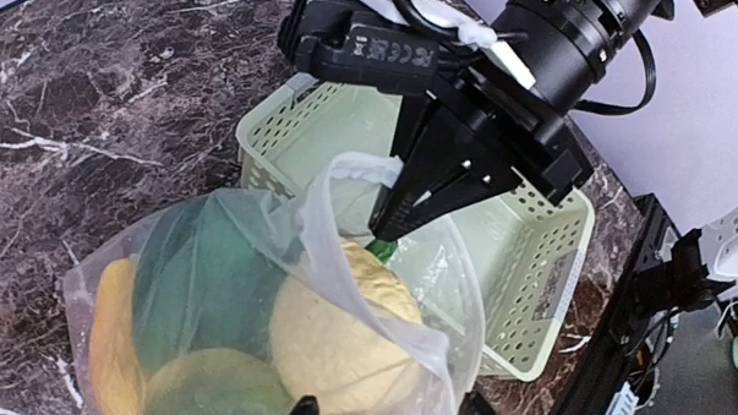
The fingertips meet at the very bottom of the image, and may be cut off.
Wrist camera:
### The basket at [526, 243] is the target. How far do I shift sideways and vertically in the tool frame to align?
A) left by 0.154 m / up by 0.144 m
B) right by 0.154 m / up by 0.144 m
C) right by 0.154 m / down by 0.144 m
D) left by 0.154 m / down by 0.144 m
C

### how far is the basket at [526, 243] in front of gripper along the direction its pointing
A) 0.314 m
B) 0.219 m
A

